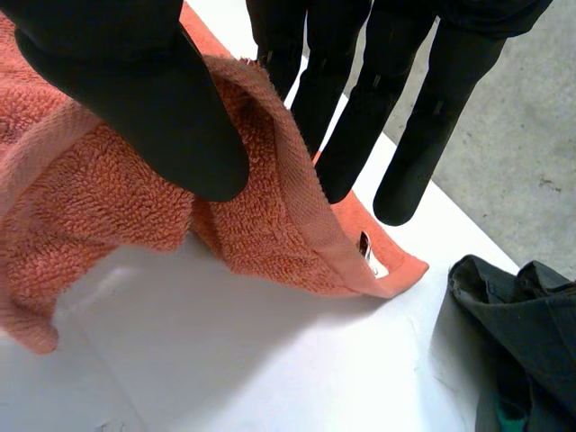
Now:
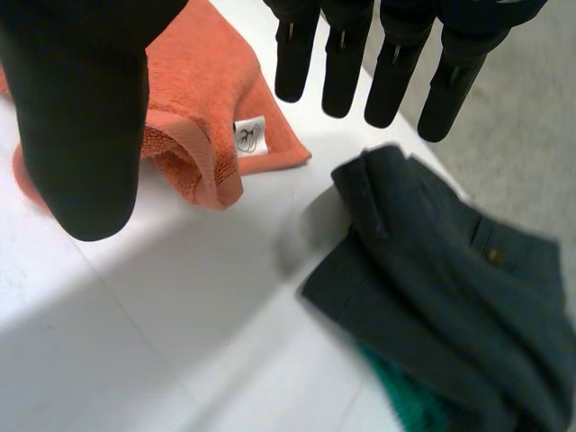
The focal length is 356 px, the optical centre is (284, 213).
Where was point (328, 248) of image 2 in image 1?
[473, 401]
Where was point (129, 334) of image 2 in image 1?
out of view
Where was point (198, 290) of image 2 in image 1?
out of view
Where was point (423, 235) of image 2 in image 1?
out of view
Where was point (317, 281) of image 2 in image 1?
out of view
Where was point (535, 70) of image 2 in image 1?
out of view
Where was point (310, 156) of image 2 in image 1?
[422, 270]
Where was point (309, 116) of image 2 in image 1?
hidden
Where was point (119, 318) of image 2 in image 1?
out of view
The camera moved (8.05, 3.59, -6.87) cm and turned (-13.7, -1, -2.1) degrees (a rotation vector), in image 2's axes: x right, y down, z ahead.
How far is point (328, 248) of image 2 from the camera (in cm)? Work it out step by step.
In image 1: (473, 401)
Lens distortion: small
Without the rotation = (473, 401) rotated by (13.7, 1, 2.1) degrees = (458, 310)
Shift in x = 458 − 328 = 130 px
Pixels from centre = 458 − 284 = 174 px
Depth = (focal length × move right − pixels from centre × move ahead) ÷ shift = (356 × 8.05 − 174 × (-6.87)) ÷ 130 = (2865.8 − (-1195.38)) ÷ 130 = 4061.18 ÷ 130 = 31.2 cm
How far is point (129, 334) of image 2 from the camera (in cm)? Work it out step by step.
In image 1: out of view, so can't triangulate
Estimated depth ≈ 20.6 cm
